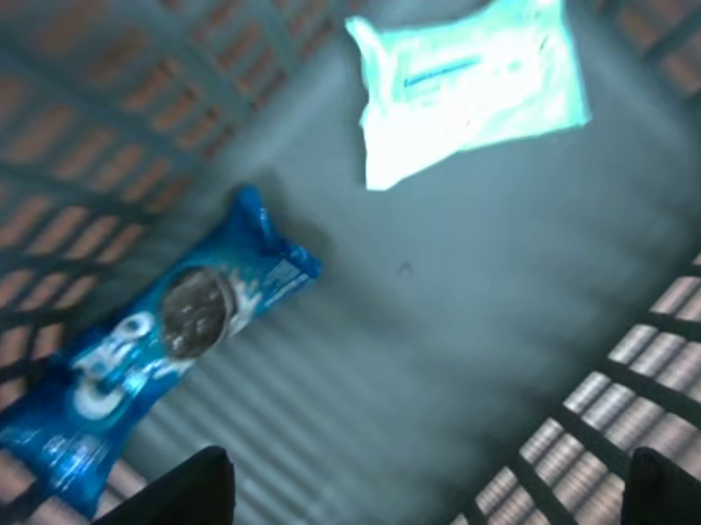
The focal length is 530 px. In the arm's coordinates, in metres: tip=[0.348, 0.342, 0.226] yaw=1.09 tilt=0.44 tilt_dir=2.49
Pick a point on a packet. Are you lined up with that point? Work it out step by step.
Packet: pixel (62, 429)
Where the gripper would land: (389, 342)
Offset right in the image ≈ -0.154 m
Offset up in the image ≈ -0.035 m
Image right, in the arm's axes = (cos(yaw), sin(yaw)) = (cos(1.09), sin(1.09)) = (0.462, 0.887)
Image up, in the arm's axes = (-sin(yaw), cos(yaw)) = (-0.887, 0.462)
Move = offset right × image right + offset up × image up = -0.154 × (0.462, 0.887) + (-0.035) × (-0.887, 0.462) = (-0.040, -0.153) m
New position = tip + move = (0.348, 0.342) + (-0.040, -0.153) = (0.308, 0.189) m
Distance to move = √((-0.040)² + (-0.153)²) = 0.158 m
Lined up (within 0.02 m)? 0.158 ≥ 0.02, so no
